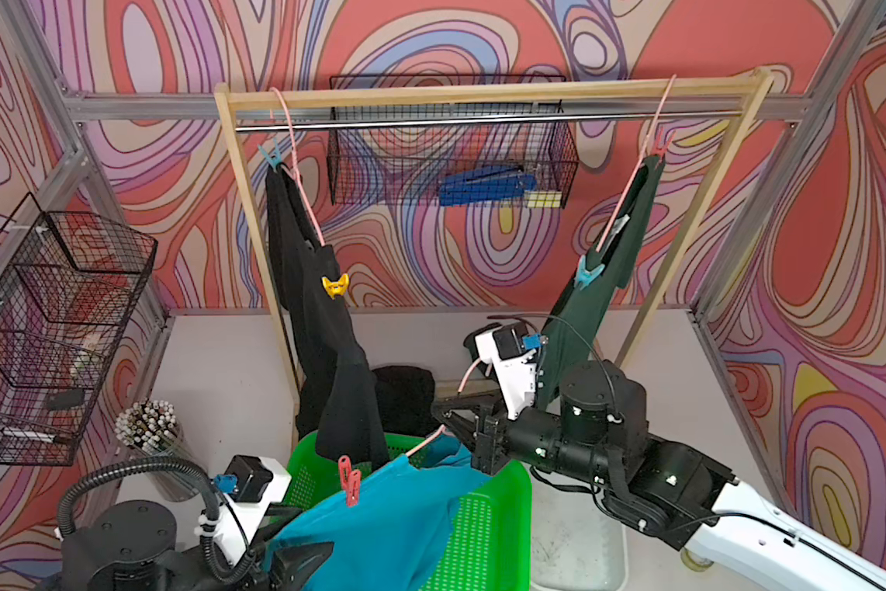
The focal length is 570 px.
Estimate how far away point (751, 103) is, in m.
0.642
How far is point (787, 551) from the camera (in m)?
0.451
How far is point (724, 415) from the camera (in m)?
1.067
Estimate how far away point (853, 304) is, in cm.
84.7
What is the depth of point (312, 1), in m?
0.824
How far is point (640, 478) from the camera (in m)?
0.506
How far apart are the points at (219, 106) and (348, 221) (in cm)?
51.1
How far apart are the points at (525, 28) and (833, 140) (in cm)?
51.9
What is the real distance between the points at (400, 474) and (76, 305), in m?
0.712
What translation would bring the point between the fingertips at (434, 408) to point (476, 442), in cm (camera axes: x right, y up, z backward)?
4.3, -3.2, 4.5
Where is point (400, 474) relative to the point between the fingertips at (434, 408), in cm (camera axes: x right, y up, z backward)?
-3.8, -7.2, 1.2
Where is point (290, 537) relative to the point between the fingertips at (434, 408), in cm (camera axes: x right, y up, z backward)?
-14.7, -12.1, 8.5
